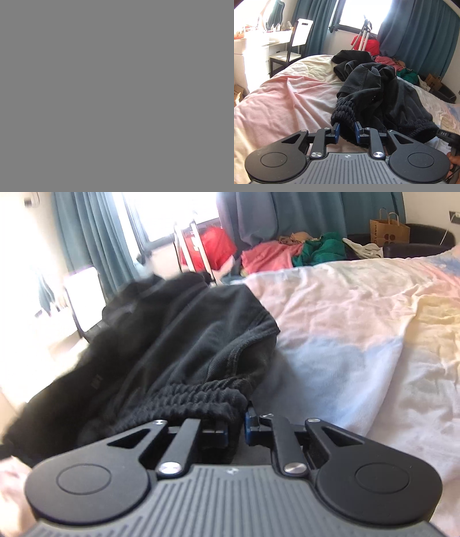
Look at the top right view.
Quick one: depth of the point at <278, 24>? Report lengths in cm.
It's about 97 cm away.
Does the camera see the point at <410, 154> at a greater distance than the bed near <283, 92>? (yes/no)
No.
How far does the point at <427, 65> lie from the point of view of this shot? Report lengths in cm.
Close to 149 cm.
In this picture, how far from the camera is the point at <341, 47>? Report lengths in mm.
The depth is 1625 mm.
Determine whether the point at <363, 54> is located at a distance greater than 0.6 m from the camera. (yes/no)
No.
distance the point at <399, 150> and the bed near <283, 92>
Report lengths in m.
I'd say 0.34 m.
